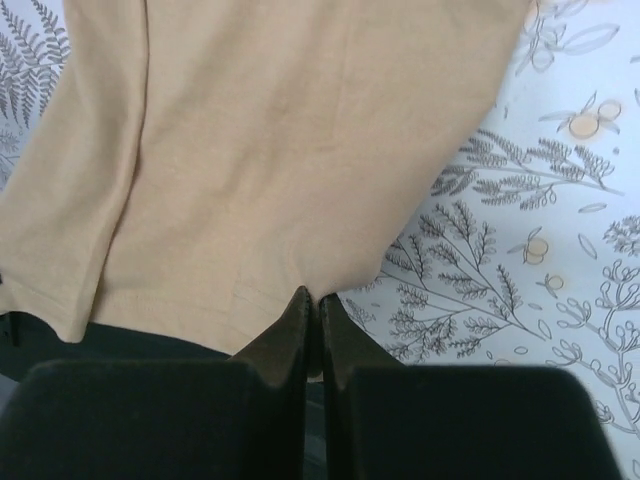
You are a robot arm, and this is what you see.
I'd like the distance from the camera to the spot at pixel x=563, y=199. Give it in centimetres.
18.8cm
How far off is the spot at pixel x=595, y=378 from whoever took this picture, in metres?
0.200m
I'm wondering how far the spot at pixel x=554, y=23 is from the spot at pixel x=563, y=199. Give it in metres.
0.080m
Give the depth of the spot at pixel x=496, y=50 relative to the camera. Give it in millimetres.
179mm
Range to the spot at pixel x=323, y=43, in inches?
8.0in
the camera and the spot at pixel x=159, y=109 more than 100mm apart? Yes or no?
Yes
